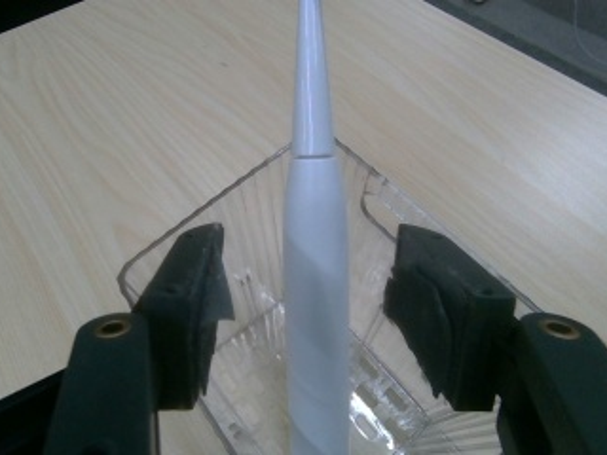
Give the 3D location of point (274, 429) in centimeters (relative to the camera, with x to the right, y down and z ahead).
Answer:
(-1.5, 10.1, 20.5)

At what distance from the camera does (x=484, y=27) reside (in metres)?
1.37

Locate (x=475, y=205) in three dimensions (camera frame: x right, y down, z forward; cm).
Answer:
(11.1, -1.4, 27.9)

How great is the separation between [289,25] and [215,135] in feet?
0.50

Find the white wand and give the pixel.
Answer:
(312,114)

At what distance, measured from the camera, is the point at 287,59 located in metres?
0.36

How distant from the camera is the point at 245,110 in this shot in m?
0.32

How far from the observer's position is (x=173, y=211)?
10.72 inches

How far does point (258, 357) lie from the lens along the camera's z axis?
0.22m

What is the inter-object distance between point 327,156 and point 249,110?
216 mm

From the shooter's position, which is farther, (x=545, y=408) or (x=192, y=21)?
(x=192, y=21)

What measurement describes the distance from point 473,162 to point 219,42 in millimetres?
243

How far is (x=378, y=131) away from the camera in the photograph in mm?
314

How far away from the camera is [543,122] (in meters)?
0.32

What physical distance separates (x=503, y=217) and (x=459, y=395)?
227 mm

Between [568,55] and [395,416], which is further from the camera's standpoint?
[568,55]

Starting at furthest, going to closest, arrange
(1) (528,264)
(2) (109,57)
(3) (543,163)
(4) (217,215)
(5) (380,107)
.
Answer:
(2) (109,57) → (5) (380,107) → (3) (543,163) → (1) (528,264) → (4) (217,215)

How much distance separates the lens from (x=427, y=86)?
1.119 feet
